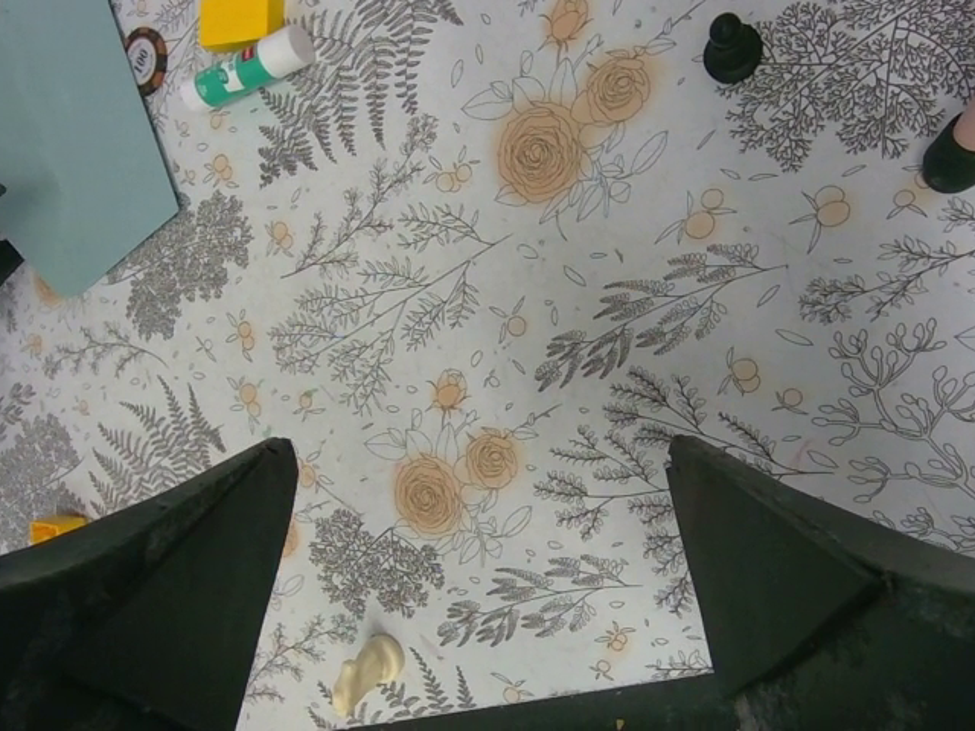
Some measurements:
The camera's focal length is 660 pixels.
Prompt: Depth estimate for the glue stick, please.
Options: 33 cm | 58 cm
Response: 33 cm

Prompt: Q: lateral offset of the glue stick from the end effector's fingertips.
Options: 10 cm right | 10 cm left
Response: 10 cm left

